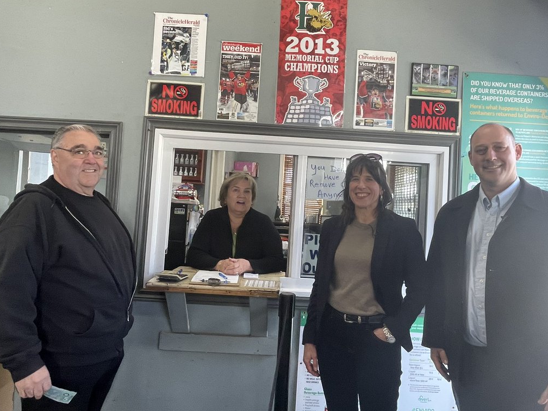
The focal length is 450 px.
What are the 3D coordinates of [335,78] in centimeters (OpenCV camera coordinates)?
(36, -75, 261)

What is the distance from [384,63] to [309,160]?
2.37 ft

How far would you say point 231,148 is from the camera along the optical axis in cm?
266

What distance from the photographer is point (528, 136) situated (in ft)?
8.51

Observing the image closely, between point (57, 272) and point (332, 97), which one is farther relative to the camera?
point (332, 97)

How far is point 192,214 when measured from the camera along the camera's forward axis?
2.68 meters

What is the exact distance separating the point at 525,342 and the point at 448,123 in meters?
1.47

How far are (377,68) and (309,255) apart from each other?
1172 mm

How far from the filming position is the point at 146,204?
2.64m

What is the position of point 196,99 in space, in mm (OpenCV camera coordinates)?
(-450, -616, 2615)

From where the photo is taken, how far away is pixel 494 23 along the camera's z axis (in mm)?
2588

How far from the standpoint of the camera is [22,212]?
1.59 meters

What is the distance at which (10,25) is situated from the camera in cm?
264

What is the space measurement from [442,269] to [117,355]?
1333 millimetres

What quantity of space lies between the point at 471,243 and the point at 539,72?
5.13 feet

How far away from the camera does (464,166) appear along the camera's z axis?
2.60m

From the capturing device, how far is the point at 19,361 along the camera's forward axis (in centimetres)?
151

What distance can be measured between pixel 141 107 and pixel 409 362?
2.15m

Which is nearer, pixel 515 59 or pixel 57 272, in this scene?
pixel 57 272

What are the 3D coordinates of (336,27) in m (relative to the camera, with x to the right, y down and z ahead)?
(0.37, -1.05, 2.60)
